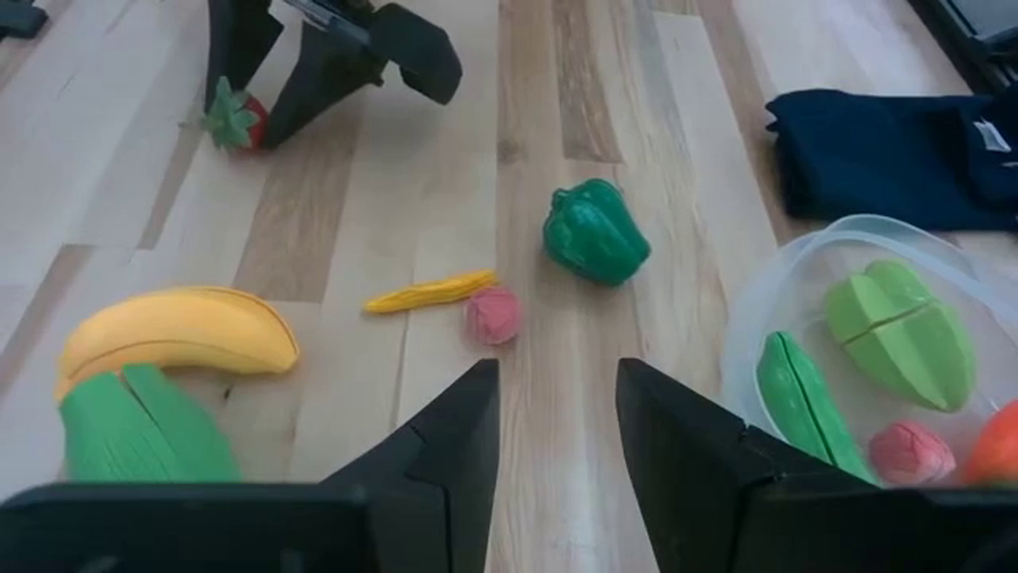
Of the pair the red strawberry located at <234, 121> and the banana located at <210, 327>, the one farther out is the red strawberry.
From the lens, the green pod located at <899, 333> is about 10 inches away.
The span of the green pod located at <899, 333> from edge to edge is 2 inches.
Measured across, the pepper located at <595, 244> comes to 2 inches.
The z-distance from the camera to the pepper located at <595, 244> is 10 inches.
